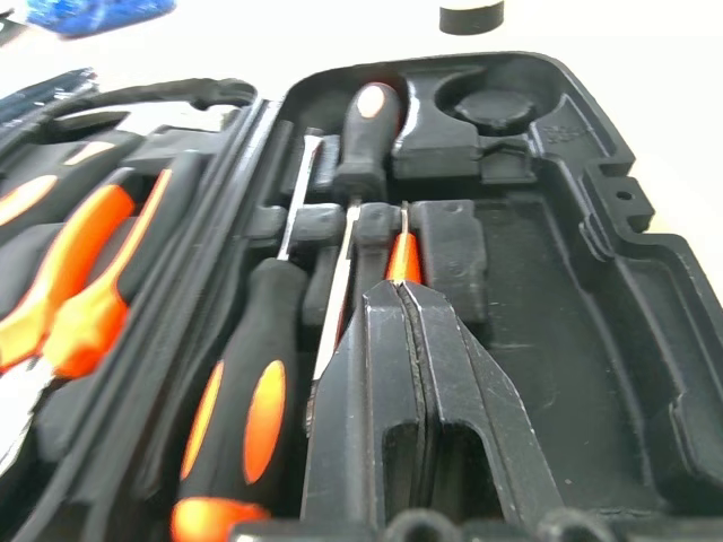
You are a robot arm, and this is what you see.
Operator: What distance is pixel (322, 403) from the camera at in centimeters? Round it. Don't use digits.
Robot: six centimetres
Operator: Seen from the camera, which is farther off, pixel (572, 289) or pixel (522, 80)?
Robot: pixel (522, 80)
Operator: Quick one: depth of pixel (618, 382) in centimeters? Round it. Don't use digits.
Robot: twelve centimetres
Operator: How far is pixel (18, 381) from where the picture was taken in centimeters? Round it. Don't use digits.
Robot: thirteen centimetres
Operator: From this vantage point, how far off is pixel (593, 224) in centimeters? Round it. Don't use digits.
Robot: fourteen centimetres
